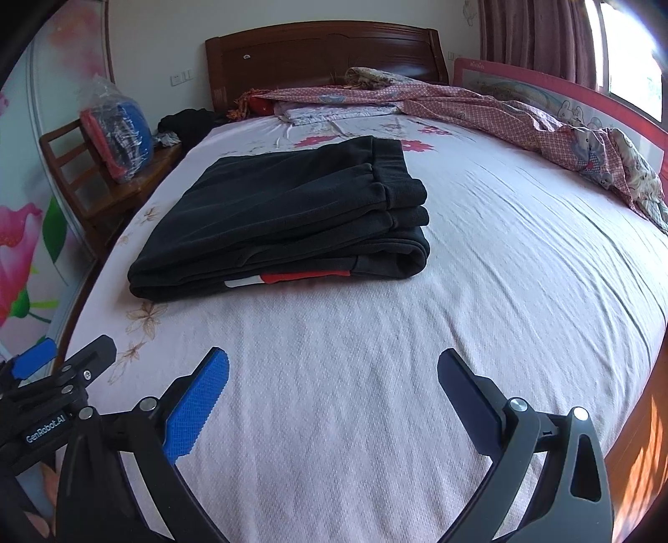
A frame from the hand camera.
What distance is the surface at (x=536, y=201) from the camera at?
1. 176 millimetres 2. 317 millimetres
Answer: 2
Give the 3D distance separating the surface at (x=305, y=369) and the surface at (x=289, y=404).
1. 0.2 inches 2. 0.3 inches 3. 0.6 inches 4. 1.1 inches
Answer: 4
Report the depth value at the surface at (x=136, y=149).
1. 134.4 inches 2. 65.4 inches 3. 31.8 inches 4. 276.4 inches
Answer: 3
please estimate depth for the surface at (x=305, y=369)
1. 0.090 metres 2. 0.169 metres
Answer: 2
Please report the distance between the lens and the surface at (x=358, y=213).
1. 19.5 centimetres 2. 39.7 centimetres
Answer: 1
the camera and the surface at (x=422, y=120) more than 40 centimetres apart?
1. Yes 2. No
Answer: 1
